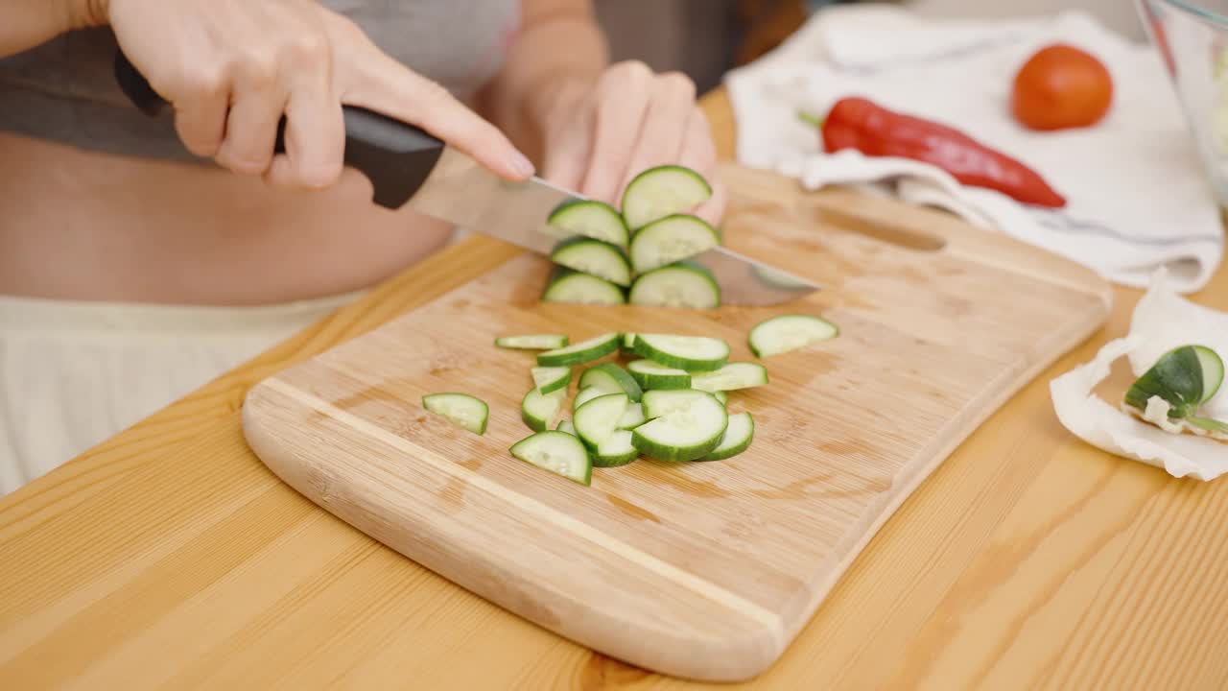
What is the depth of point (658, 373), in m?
0.82
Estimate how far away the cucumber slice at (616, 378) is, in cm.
82.0
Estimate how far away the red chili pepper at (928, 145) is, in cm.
104.1
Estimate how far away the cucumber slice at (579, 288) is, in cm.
90.5
